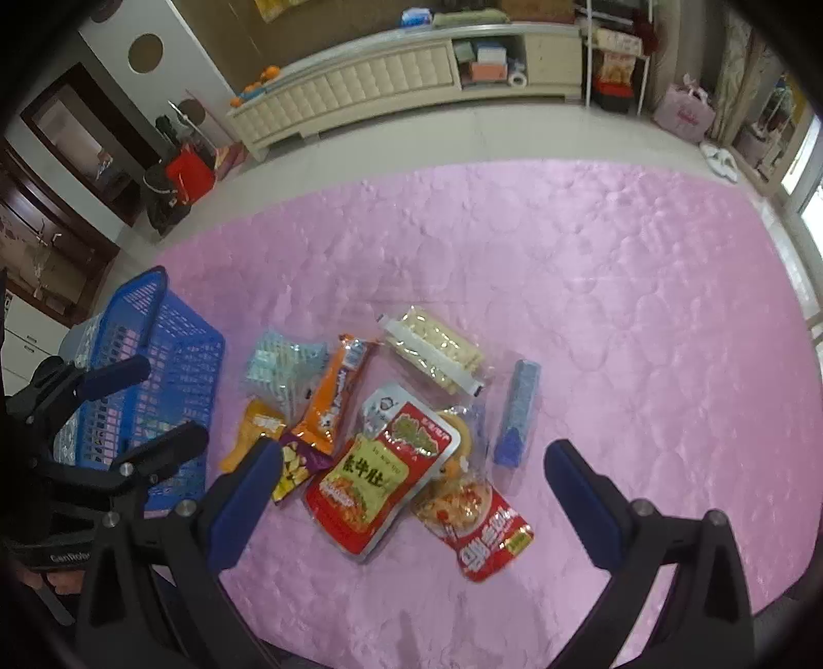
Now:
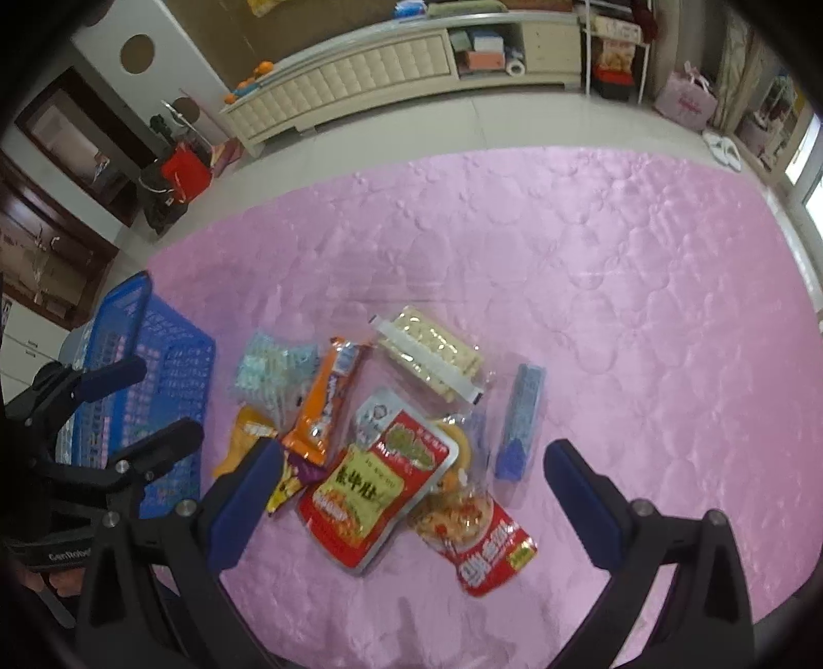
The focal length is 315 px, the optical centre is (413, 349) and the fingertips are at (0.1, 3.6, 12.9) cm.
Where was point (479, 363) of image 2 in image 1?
[479, 360]
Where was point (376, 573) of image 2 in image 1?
[380, 559]
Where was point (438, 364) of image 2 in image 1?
[442, 360]
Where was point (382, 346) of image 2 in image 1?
[389, 343]
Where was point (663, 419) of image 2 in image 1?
[652, 414]
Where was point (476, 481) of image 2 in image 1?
[476, 468]
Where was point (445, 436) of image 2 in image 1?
[448, 425]
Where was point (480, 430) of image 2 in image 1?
[480, 422]
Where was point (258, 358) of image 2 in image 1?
[269, 353]
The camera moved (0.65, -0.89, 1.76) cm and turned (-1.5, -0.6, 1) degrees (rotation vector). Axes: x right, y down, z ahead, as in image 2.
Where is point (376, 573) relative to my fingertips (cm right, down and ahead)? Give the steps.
Same point in image 1: (380, 559)
Lens distortion: too large to triangulate
Depth by eye ≈ 19.4 cm
Right of the camera ≈ -2.8 cm
Down from the camera ≈ 17.0 cm
From the fingertips = (right, down, depth) - fingertips = (-2.8, 17.0, 19.4) - (0.1, 3.6, 12.9) = (-2.9, 13.4, 6.5) cm
Between the fingers? no
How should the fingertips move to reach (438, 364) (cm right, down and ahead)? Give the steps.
Same point in image 1: (442, 360)
Lens distortion: small
Corrected for the turn = (442, 360) rotated by (1.5, 0.6, -1) degrees = (445, 351)
Shift in y = 351 - 364 = -13 px
Pixels from centre = 351 - 349 = 2 px
Depth = (focal length * move down - pixels from centre * move ahead) / shift = (315 * (-0.89) - 2 * 1.76) / (-13) = (-280.35 - 3.52) / (-13) = -283.87 / (-13) = 21.8 cm
Right of the camera = (x - centre x) * depth / focal length = (438 - 413) * 21.8 / 315 = 1.7 cm
Down from the camera = (y - centre y) * depth / focal length = (364 - 349) * 21.8 / 315 = 1.0 cm
From the fingertips = (right, down, depth) - fingertips = (1.7, 1.0, 21.8) - (0.1, 3.6, 12.9) = (1.6, -2.6, 8.9) cm
Between the fingers? no
